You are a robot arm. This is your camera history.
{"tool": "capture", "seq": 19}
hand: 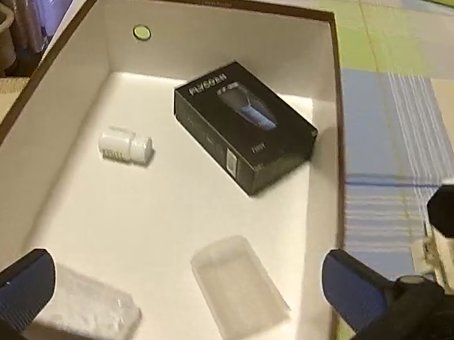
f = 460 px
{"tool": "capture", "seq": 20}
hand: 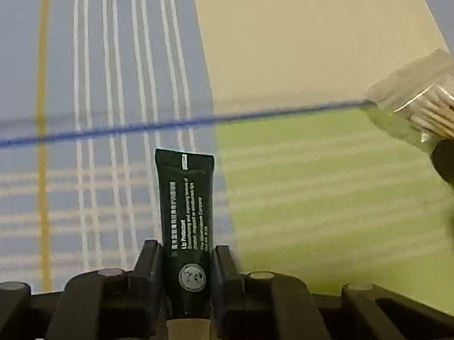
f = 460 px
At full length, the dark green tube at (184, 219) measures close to 0.049 m.
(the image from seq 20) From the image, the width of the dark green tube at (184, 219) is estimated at 0.015 m.
